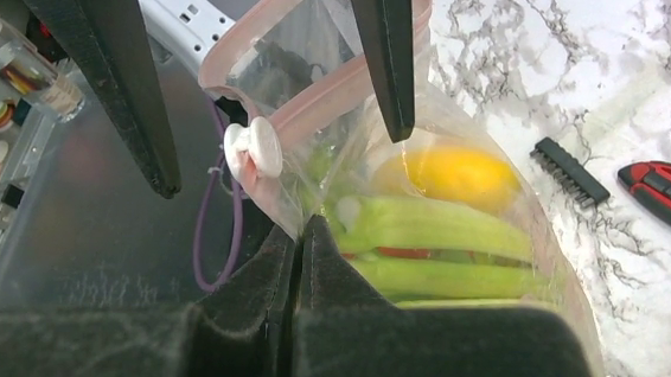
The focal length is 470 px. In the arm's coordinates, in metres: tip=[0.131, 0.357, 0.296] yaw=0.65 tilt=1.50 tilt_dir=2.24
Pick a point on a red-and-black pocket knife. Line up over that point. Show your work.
Red-and-black pocket knife: pixel (659, 185)
Where the gripper would land: (305, 225)
Offset right in the image ≈ 0.199 m
Offset up in the image ≈ 0.128 m
Image right, in the arm's axes = (cos(yaw), sin(yaw)) = (cos(0.65), sin(0.65)) = (0.796, 0.605)
Image up, in the arm's axes = (-sin(yaw), cos(yaw)) = (-0.605, 0.796)
Move = offset right * image right + offset up * image up = 0.199 * (0.796, 0.605) + 0.128 * (-0.605, 0.796) = (0.081, 0.222) m
New position = tip + move = (0.131, 0.357) + (0.081, 0.222) = (0.212, 0.579) m
Distance to move = sqrt(0.081^2 + 0.222^2) = 0.236 m
Already lined up (within 0.02 m)? 0.236 >= 0.02, so no
